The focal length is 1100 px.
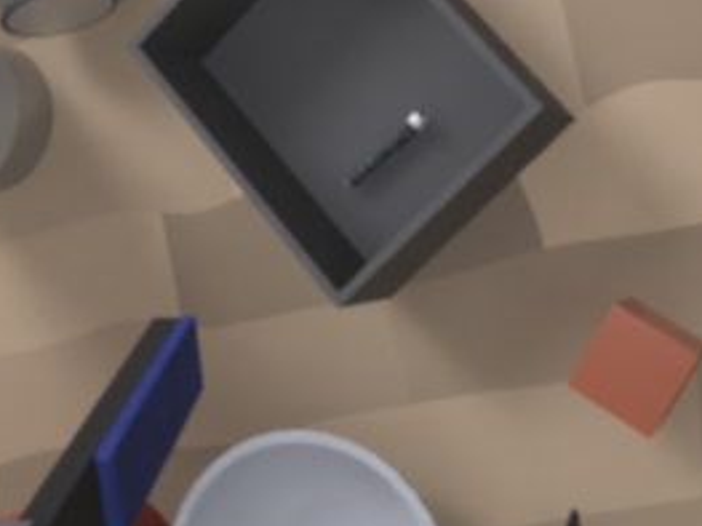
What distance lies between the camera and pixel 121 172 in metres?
0.337

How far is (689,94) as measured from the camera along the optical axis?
26.7cm

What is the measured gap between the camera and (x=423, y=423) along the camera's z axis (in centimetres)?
30.1

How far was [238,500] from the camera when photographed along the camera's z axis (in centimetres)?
31.1
